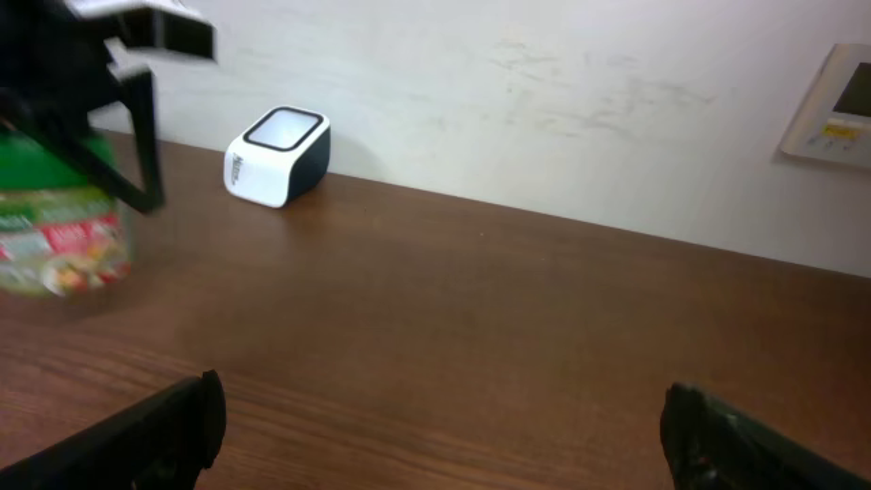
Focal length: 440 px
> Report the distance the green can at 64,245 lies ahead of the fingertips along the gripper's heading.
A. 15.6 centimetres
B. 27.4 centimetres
A.
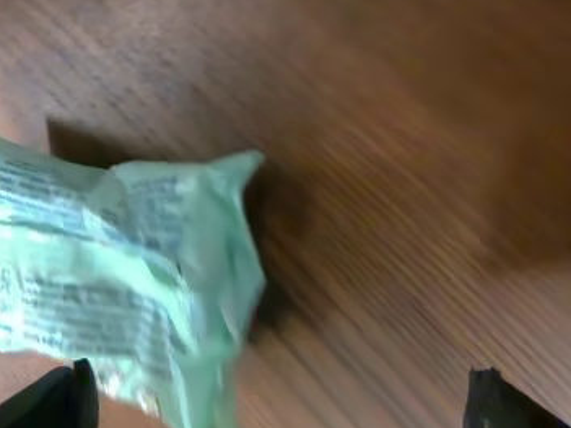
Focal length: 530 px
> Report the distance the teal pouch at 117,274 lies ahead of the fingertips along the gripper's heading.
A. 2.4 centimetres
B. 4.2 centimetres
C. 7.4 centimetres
B.
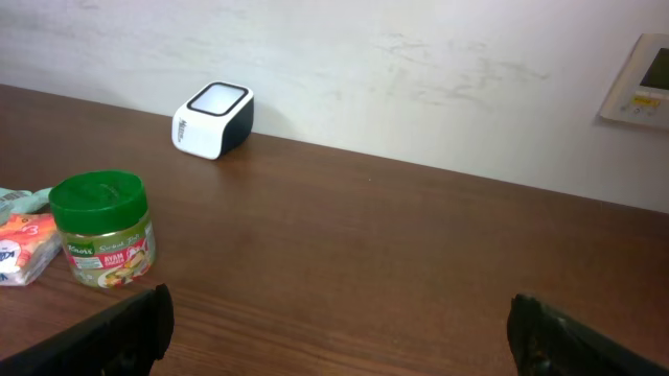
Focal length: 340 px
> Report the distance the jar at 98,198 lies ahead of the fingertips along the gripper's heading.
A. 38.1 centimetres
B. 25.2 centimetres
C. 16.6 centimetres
C.
